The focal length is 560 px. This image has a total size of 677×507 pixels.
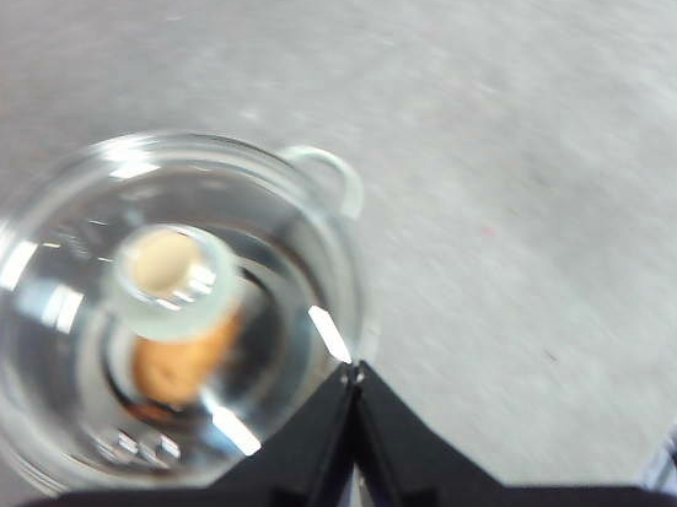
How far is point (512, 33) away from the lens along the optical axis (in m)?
0.66

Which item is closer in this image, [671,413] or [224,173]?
[224,173]

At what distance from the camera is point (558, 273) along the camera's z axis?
0.55 metres

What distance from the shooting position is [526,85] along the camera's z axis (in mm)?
635

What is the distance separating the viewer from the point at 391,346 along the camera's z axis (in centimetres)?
50.0

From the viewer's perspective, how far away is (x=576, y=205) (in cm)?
58.2

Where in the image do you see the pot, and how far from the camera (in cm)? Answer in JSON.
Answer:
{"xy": [149, 317], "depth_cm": 30.4}

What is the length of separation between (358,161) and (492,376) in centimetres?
24.7

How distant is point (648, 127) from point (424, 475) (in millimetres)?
675

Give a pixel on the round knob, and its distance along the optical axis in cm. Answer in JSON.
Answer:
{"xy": [170, 280], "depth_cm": 29.9}

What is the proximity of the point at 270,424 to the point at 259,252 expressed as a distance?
134 mm

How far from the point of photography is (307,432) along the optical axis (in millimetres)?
94

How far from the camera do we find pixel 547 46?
26.07 inches

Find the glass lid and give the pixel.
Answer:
[272, 280]

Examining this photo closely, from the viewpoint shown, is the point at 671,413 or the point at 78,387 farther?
the point at 671,413

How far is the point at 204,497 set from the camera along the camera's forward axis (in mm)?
56

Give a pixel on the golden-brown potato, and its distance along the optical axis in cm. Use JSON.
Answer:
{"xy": [175, 367], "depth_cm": 39.0}

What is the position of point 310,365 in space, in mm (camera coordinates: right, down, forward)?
(-21, 85, 421)

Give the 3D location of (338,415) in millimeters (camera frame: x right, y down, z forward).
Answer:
(0, 29, 100)

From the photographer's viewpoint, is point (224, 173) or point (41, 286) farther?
point (224, 173)

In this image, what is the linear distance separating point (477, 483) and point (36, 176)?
1.771ft
